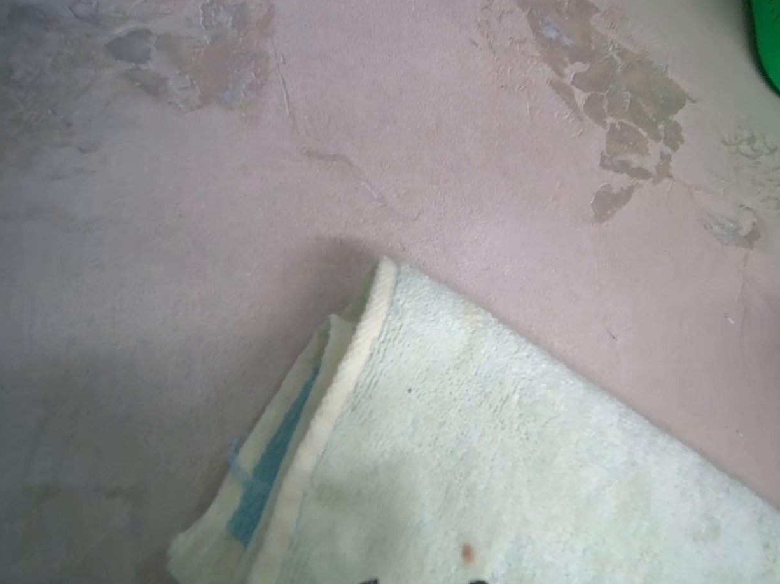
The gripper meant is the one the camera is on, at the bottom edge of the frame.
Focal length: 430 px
Query: How far in front of the tool tip does the blue-and-pale-yellow terry towel at pixel (x=434, y=464) sit along the tool axis, ignoring sideways offset?
(A) 3.6 cm (B) 12.1 cm (C) 22.2 cm (D) 6.6 cm
Result: A
Query: What is the lateral distance, with direction, from the gripper tips to the blue-and-pale-yellow terry towel at pixel (x=434, y=464)?
Result: right: 0.4 cm
